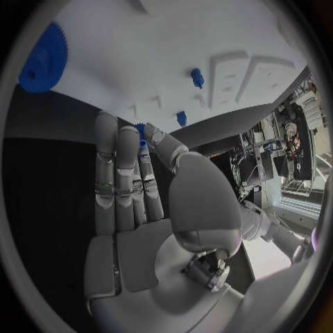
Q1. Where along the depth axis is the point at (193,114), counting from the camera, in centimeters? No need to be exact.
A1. 20

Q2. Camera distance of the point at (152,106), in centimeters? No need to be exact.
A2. 15

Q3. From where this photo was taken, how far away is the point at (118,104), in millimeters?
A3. 118

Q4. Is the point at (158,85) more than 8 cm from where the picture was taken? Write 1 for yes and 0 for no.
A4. 1

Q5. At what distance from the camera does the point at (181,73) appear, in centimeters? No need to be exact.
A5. 9

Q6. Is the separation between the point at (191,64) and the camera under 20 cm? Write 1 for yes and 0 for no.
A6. 1

